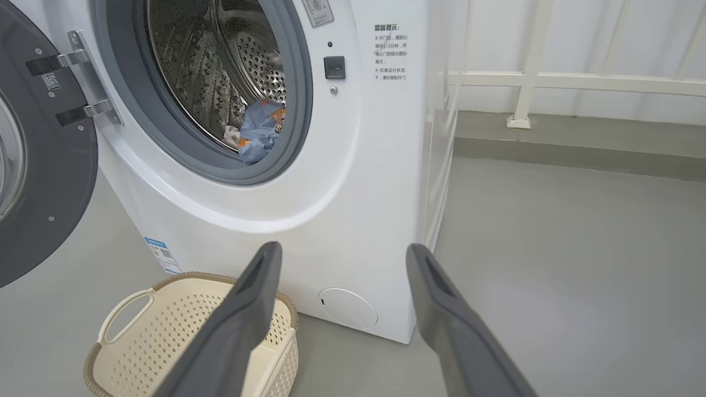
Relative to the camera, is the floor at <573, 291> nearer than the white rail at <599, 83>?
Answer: Yep.
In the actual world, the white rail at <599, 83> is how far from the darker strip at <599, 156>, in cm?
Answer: 20.6 cm
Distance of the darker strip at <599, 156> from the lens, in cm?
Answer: Somewhere near 88.8 cm.
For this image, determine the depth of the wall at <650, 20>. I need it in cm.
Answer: It's roughly 81.4 cm from the lens.
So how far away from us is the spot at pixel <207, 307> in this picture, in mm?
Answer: The depth is 550 mm.
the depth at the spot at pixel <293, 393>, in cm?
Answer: Approximately 47.8 cm.
